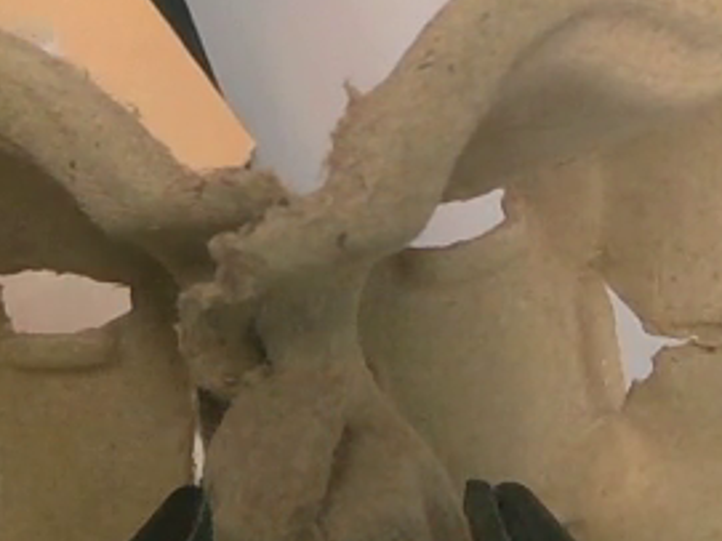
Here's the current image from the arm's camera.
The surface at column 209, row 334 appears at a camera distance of eight centimetres.
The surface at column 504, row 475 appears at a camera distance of fourteen centimetres.
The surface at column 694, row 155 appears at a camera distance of fourteen centimetres.
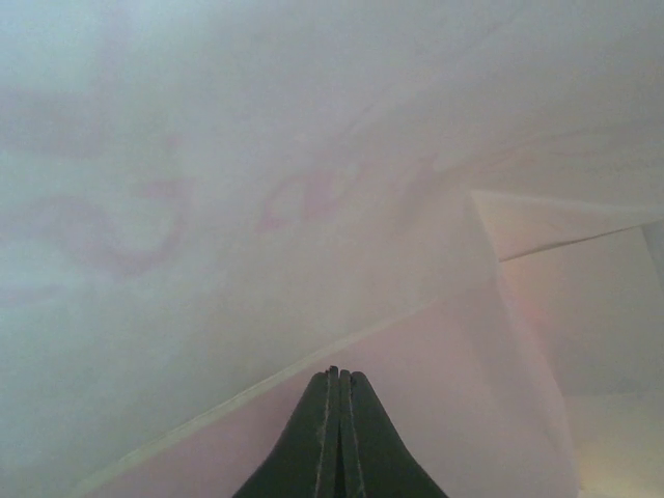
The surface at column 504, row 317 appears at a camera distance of seventeen centimetres.
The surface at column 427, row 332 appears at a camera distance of sixteen centimetres.
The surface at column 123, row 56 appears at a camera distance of thirteen centimetres.
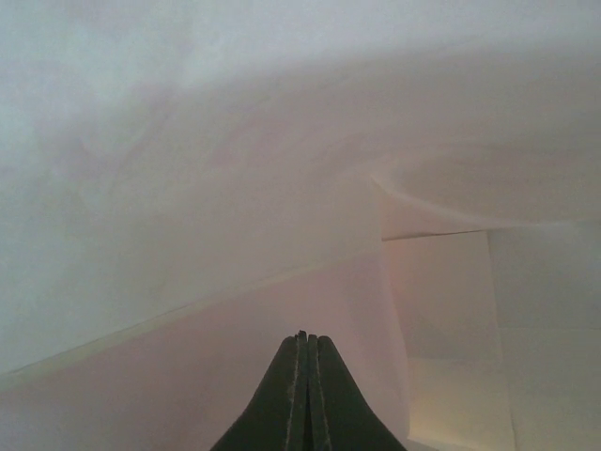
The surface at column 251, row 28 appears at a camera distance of twenty centimetres.
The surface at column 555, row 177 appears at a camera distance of fifteen centimetres.
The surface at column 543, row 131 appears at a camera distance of fifteen centimetres.
